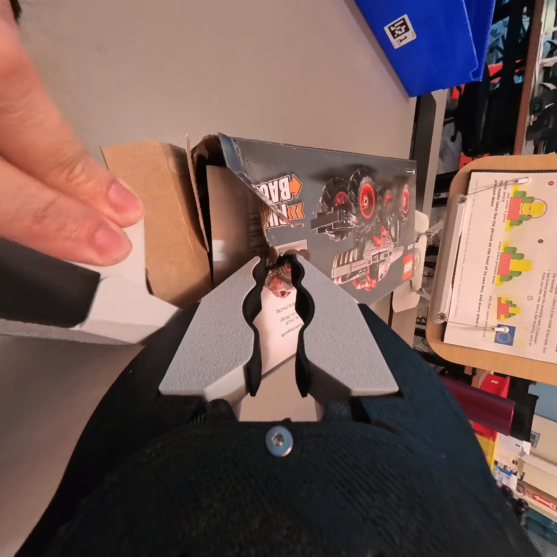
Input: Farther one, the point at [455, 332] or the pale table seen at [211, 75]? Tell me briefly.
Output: The point at [455, 332].
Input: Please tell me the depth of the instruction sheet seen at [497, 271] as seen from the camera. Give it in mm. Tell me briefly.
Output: Around 369 mm.
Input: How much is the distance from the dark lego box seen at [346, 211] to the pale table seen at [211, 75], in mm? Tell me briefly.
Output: 159 mm or so.
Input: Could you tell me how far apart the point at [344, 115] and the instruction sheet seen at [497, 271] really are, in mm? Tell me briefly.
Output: Estimated: 336 mm.
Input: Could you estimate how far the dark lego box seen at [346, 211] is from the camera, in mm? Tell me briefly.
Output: Roughly 182 mm from the viewpoint.
